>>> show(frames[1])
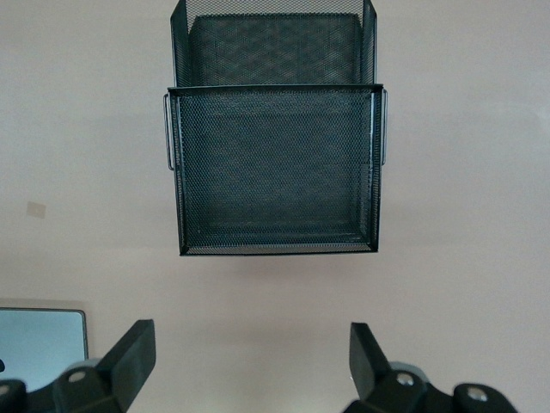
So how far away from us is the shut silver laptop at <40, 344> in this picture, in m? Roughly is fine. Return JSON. {"result_m": 0.59}
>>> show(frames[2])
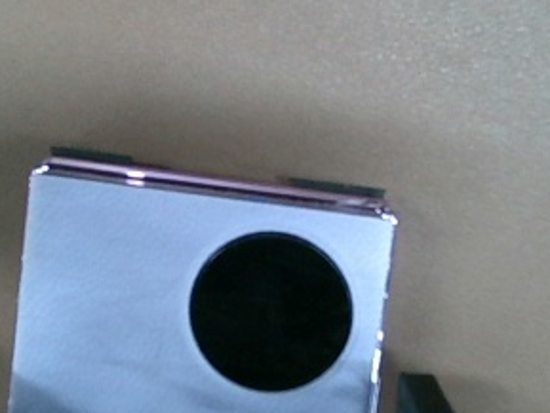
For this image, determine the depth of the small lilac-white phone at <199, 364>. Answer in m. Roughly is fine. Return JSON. {"result_m": 0.15}
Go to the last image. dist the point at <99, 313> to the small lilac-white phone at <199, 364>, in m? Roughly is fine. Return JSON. {"result_m": 0.02}
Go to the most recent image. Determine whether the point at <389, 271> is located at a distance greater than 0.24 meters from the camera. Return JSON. {"result": false}
